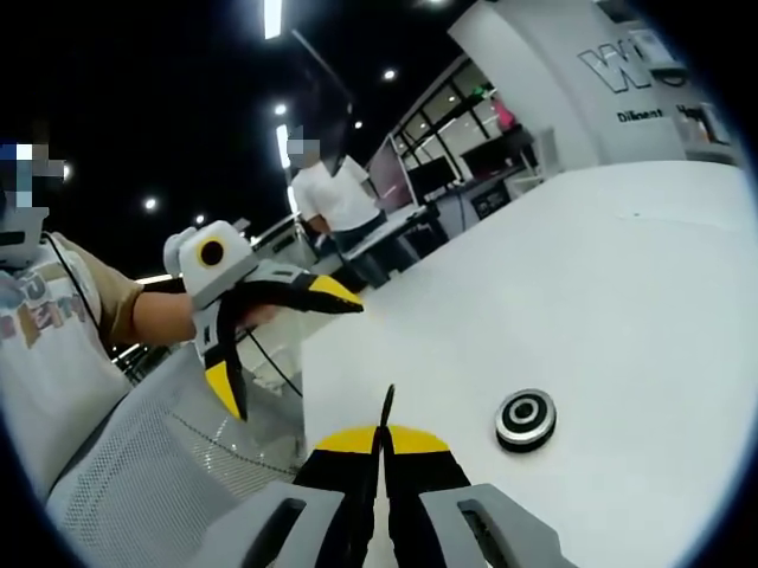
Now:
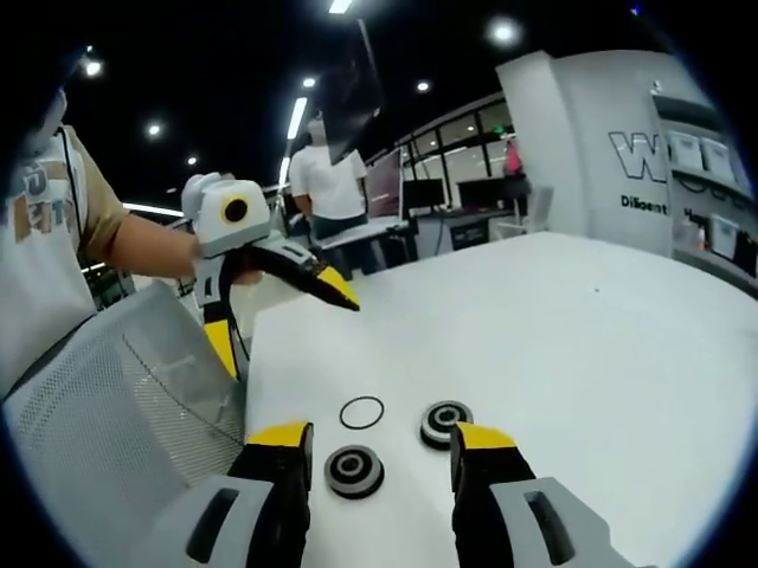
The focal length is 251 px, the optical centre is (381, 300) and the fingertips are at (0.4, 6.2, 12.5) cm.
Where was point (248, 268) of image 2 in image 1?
[250, 305]
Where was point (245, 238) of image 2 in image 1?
[234, 277]
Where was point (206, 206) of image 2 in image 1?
[183, 260]
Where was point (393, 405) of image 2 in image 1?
[456, 411]
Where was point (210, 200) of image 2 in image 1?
[184, 253]
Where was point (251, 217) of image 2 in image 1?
[231, 254]
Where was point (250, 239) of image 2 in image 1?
[240, 276]
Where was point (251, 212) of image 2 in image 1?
[229, 250]
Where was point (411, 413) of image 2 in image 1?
[483, 417]
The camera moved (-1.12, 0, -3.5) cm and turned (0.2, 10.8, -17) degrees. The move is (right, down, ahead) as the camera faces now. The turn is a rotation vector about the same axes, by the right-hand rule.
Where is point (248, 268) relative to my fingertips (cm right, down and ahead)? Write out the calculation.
Same point in image 1: (250, 305)
Lens distortion: too large to triangulate
Depth by eye ~ 24.5 cm
Right of the camera ~ -14.6 cm
Down from the camera ~ -3.5 cm
From the fingertips = (right, down, depth) - fingertips = (-14.6, -3.5, 24.5) - (0.4, 6.2, 12.5) = (-15.0, -9.7, 12.0) cm
Between the fingers? no
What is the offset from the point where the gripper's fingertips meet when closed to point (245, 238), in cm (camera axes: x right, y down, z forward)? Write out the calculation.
Same point in image 1: (234, 277)
Lens distortion: too large to triangulate
Depth by eye ~ 21.7 cm
Right of the camera ~ -13.5 cm
Down from the camera ~ -6.1 cm
From the fingertips = (right, down, depth) - fingertips = (-13.5, -6.1, 21.7) - (0.4, 6.2, 12.5) = (-13.9, -12.3, 9.2) cm
Between the fingers? no
